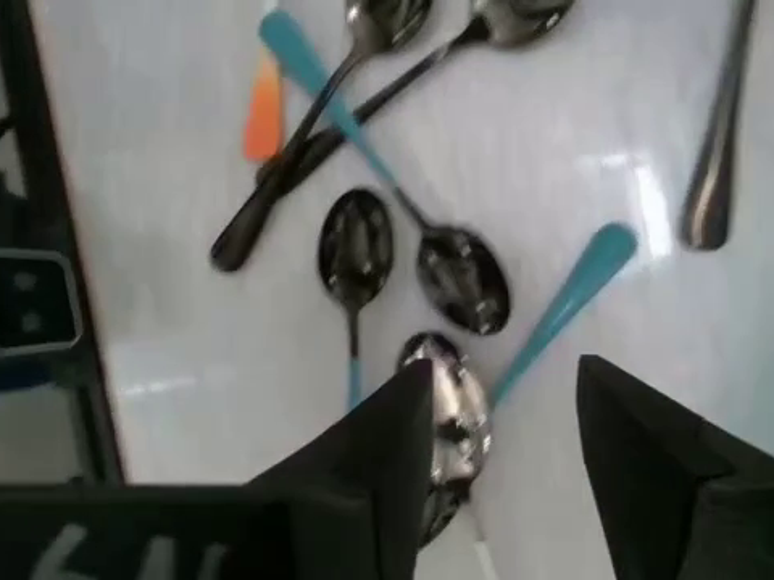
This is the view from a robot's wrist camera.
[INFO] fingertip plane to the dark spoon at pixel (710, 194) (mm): 124
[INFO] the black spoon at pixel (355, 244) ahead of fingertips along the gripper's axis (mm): 123
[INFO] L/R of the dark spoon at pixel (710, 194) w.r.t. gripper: right
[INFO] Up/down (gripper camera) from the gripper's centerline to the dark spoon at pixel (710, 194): up
